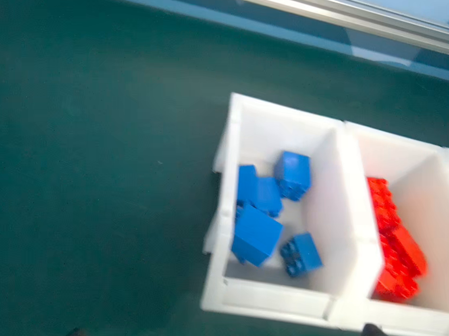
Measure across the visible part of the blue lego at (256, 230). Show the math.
Physical span: about 4.5 cm
Opposite edges: (248, 262), (262, 211)
Apparent span = sqrt((262 - 248)^2 + (262 - 211)^2) = 53 px
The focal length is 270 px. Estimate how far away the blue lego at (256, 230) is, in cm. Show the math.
Distance = focal length * physical span / apparent span = 270 * 4.5 / 53 = 22.9 cm
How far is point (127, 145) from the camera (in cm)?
29.5
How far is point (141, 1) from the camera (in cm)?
43.0
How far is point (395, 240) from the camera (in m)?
0.28
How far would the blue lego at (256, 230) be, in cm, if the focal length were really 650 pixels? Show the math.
Distance = focal length * physical span / apparent span = 650 * 4.5 / 53 = 55.2 cm
